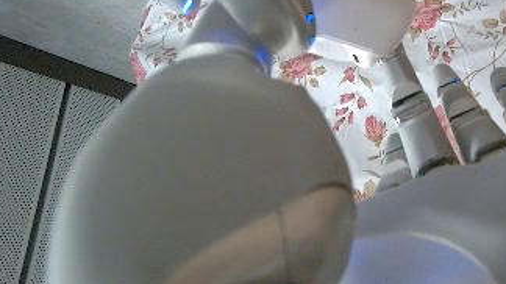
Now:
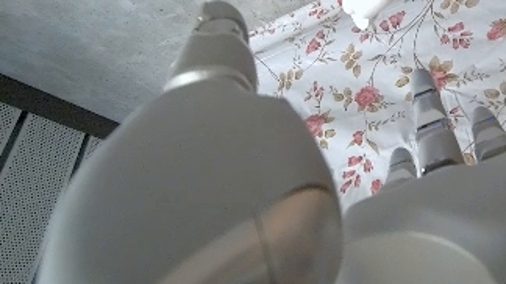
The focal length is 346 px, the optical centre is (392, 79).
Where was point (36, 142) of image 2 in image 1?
[14, 93]
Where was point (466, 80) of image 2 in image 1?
[463, 10]
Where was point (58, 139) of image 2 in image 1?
[37, 89]
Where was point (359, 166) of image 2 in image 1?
[352, 103]
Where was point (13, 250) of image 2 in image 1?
[6, 199]
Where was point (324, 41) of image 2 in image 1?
out of view
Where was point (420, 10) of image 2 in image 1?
out of view
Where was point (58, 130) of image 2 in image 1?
[36, 80]
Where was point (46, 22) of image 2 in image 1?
out of view
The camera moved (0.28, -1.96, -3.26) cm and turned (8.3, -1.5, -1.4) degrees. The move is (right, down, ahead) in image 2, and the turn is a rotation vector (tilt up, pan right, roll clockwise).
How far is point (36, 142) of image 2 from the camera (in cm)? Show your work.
Match in image 1: (14, 93)
Lens distortion: small
With the camera's turn undone = (14, 93) rotated by (-8.3, 1.5, 1.4) degrees = (27, 134)
Shift in x = 27 - 36 = -9 px, too small to triangulate
Depth ≈ 112.8 cm
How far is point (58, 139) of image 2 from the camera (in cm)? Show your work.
Match in image 1: (37, 89)
Lens distortion: small
With the camera's turn undone = (37, 89) rotated by (-8.3, 1.5, 1.4) degrees = (50, 130)
Shift in y = 130 - 139 = -9 px, too small to triangulate
Depth ≈ 119.0 cm
